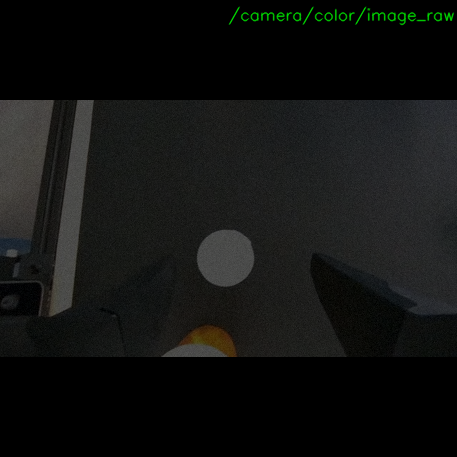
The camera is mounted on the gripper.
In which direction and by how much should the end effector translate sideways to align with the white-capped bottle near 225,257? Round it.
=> 1cm left
